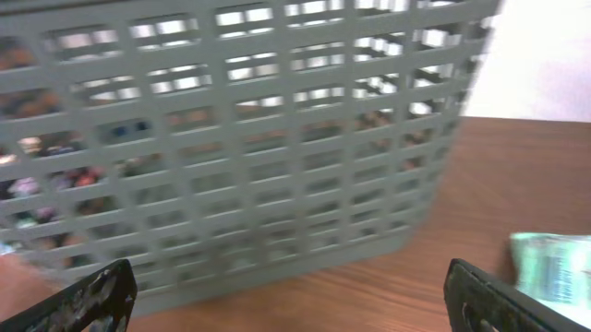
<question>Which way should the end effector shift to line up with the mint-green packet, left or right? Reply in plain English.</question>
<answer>Right.</answer>
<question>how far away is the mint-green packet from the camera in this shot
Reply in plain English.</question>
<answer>I'd say 0.248 m.</answer>
